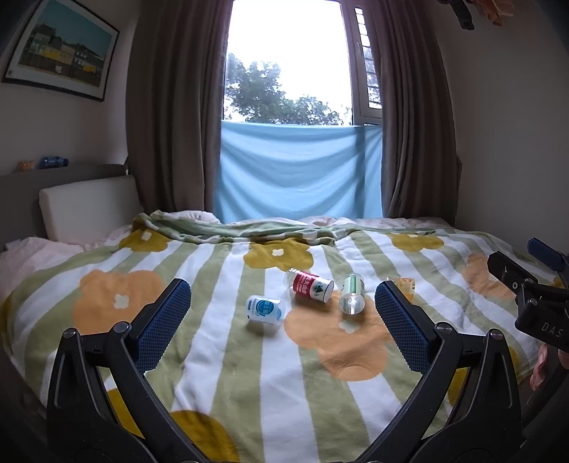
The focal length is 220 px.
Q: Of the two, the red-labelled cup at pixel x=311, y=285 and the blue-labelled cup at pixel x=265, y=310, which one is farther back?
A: red-labelled cup
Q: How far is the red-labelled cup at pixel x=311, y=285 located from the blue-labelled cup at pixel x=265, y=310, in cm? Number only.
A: 14.2
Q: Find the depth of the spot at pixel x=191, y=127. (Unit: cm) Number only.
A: 99.7
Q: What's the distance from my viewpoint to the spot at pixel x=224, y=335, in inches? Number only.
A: 15.4
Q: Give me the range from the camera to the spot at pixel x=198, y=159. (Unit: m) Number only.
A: 1.054
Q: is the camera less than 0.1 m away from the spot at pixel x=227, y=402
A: No
